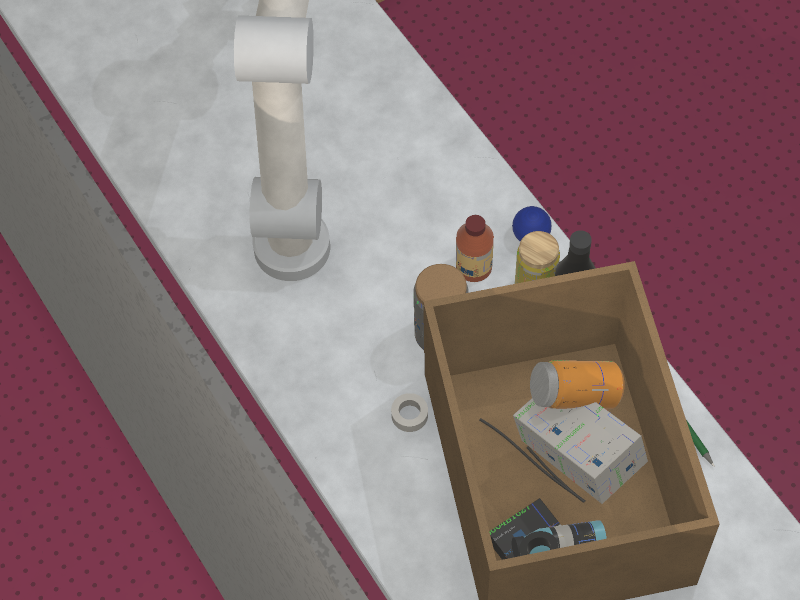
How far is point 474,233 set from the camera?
249.7 cm

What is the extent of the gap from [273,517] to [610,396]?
1.938 feet

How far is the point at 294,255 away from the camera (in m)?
2.581

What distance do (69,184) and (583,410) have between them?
0.756 m

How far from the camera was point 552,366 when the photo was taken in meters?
2.302

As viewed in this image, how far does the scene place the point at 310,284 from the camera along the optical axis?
2598 mm

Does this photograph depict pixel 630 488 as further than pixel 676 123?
No

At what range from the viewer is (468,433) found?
2.464 meters

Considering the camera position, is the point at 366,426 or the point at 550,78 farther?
the point at 550,78

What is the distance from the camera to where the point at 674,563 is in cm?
224.9

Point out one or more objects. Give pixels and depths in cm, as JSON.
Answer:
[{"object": "bottle", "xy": [474, 249], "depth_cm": 251.6}, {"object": "jar", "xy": [536, 257], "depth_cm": 247.0}]

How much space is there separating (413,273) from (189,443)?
0.479 m

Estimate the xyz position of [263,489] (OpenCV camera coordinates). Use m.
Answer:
(-0.153, 0.212, 1.896)

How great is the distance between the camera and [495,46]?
370.3 centimetres

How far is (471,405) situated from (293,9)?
2.065ft

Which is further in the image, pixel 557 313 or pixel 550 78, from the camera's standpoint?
pixel 550 78

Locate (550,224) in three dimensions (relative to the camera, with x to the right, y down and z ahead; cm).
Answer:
(23.0, -11.6, 259.4)

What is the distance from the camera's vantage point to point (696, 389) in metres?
3.277
